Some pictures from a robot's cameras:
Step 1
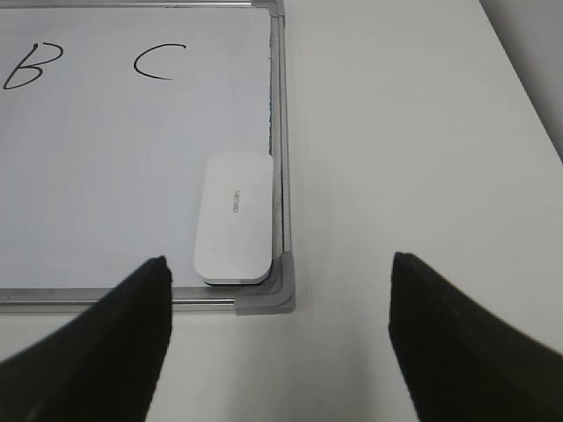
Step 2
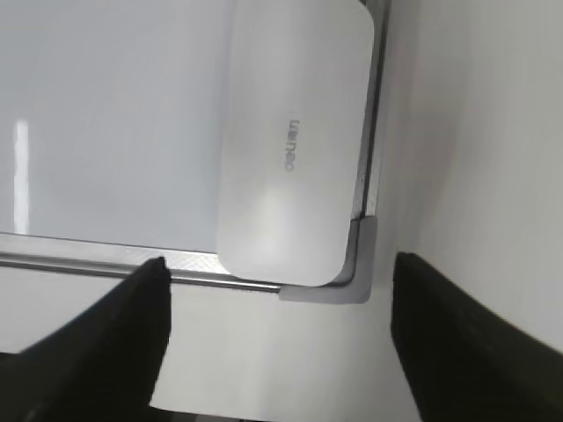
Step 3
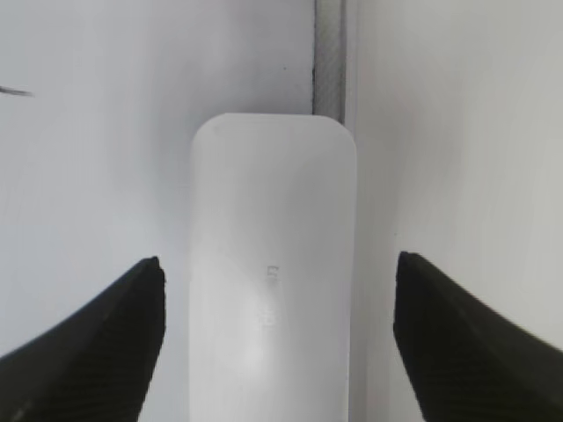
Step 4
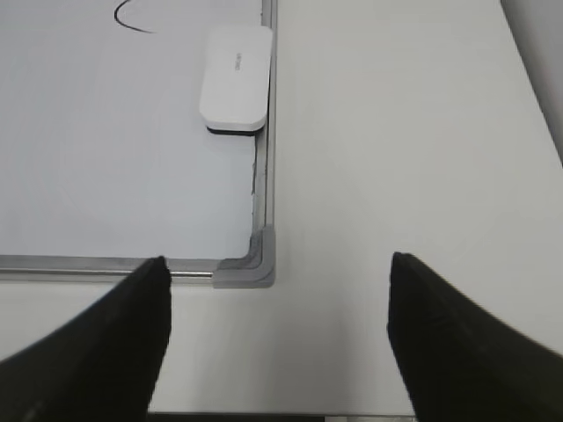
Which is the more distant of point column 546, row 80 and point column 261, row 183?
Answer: The more distant is point column 546, row 80.
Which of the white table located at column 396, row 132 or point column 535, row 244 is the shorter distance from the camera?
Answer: Point column 535, row 244 sits closer.
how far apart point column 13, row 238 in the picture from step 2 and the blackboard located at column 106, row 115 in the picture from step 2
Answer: I get 8.7 cm.
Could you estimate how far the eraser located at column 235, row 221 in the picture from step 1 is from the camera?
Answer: Roughly 37.5 cm.
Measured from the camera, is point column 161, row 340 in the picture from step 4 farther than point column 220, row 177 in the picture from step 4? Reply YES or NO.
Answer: NO
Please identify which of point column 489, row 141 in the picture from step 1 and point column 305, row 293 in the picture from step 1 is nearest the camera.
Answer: Should be point column 305, row 293 in the picture from step 1.
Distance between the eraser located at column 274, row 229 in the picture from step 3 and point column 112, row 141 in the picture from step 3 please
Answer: About 8.1 cm, straight-line.
